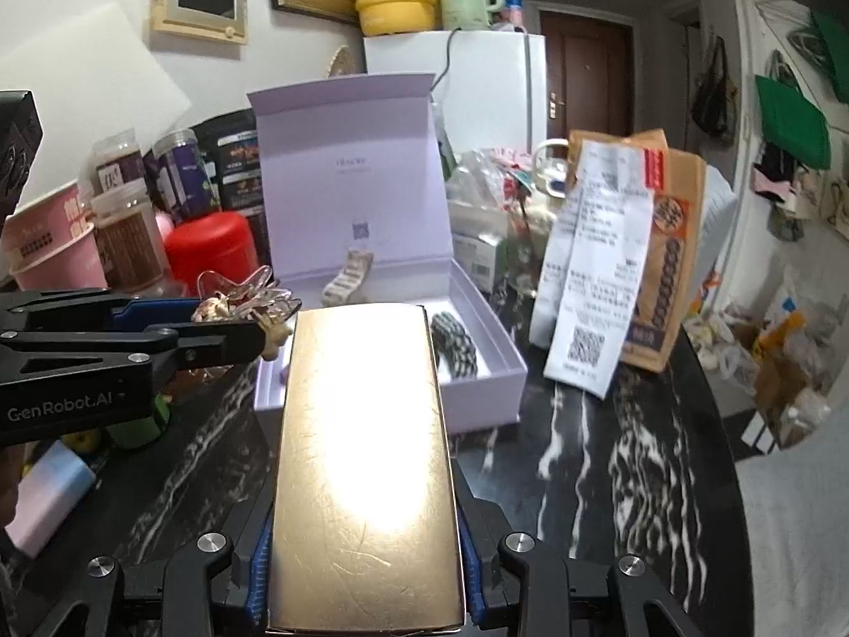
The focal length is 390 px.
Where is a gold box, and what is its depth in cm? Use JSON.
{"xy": [365, 524], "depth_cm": 8.7}
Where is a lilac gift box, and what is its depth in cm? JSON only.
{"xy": [347, 149], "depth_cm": 42.5}
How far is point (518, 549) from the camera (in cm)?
7.2
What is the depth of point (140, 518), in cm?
27.8
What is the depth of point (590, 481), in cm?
26.9
